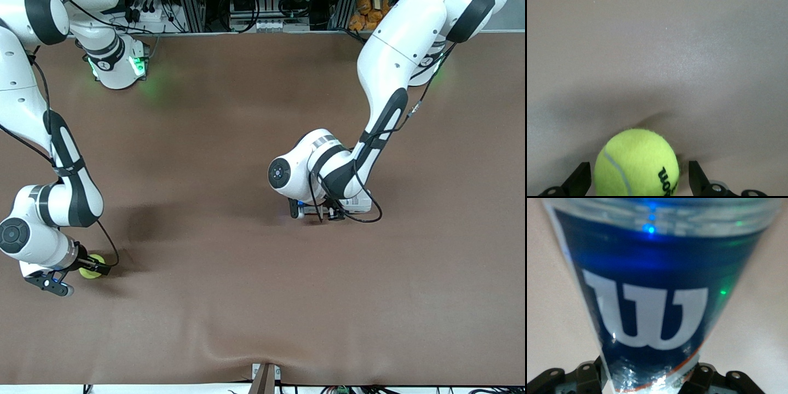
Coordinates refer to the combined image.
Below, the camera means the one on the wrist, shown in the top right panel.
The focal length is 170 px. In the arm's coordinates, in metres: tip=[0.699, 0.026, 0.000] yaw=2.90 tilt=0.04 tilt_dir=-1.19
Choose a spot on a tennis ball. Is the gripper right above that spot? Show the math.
Tennis ball: at (636, 169)
Spot straight below the gripper: (639, 164)
Offset right in the image: about 0.002 m
Offset up in the image: about 0.021 m, after correcting for the viewing angle (in raw pixels, the point is below the landing spot)
Image right, in the arm's axes = (cos(yaw), sin(yaw)) = (cos(2.90), sin(2.90)) = (-0.971, 0.239)
Image up, in the arm's axes = (-sin(yaw), cos(yaw)) = (-0.239, -0.971)
Move = offset right * image right + offset up * image up = 0.002 * (-0.971, 0.239) + 0.021 * (-0.239, -0.971) = (-0.007, -0.020) m
Target = tip + move = (0.699, 0.026) + (-0.007, -0.020) = (0.692, 0.006) m
Length of the move = sqrt((-0.007)^2 + (-0.020)^2) = 0.021 m
Lined up (within 0.02 m)? 0.021 >= 0.02, so no
